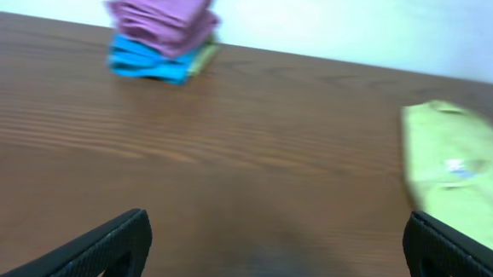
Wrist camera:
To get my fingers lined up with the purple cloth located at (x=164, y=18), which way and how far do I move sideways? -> 15.3 centimetres to the left
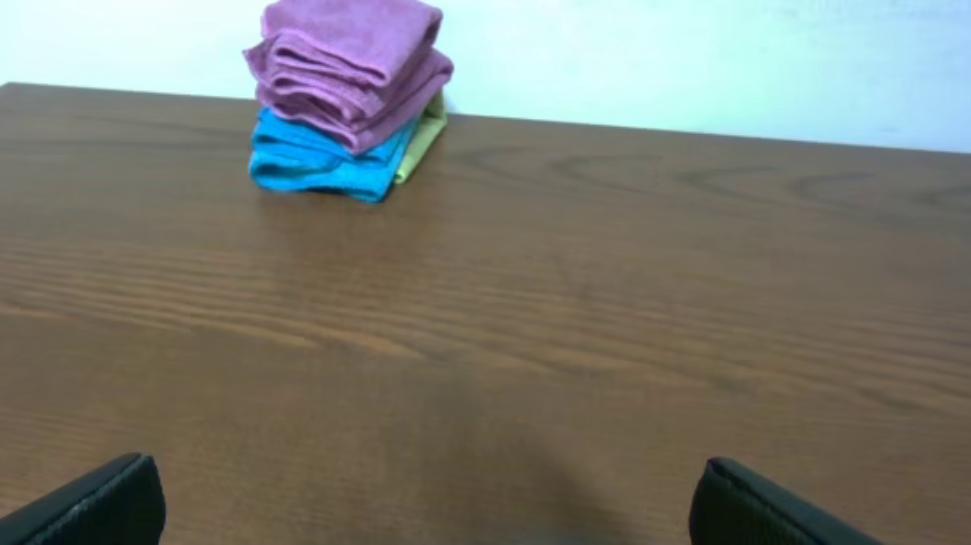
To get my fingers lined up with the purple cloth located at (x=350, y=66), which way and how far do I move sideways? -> 5.1 centimetres to the left
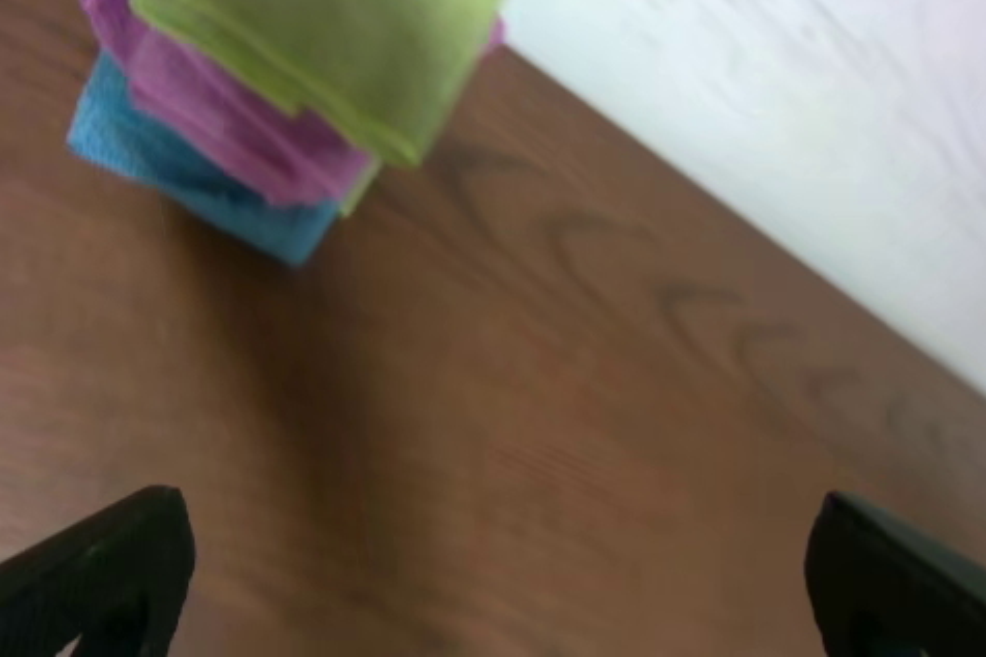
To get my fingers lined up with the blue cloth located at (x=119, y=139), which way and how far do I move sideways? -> 15.9 centimetres to the left
